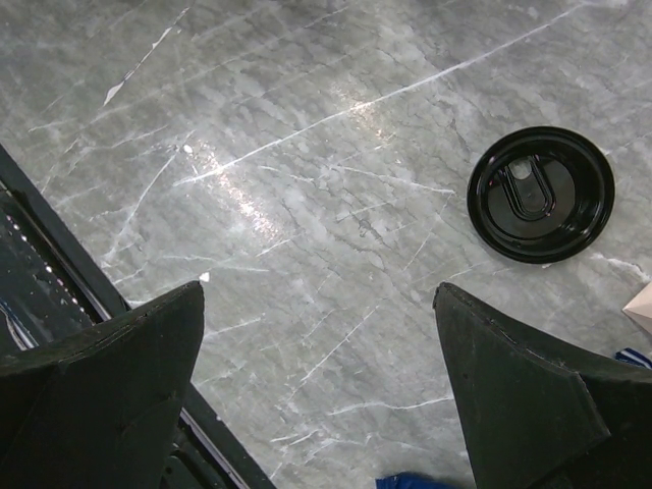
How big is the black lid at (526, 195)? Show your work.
Actual size ~ 9.0 cm
Edge pixels: (468, 195), (613, 195)
Size in the image = 613 - 468 = 145 px
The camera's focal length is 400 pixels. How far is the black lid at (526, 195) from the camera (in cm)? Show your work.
Distance = focal length * actual size / size in the image = 400 * 9.0 / 145 = 24.8 cm
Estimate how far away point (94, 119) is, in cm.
34.7
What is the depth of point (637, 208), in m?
0.27
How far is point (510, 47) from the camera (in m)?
0.28
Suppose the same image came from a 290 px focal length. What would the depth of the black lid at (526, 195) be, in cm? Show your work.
Distance = focal length * actual size / size in the image = 290 * 9.0 / 145 = 18.0 cm
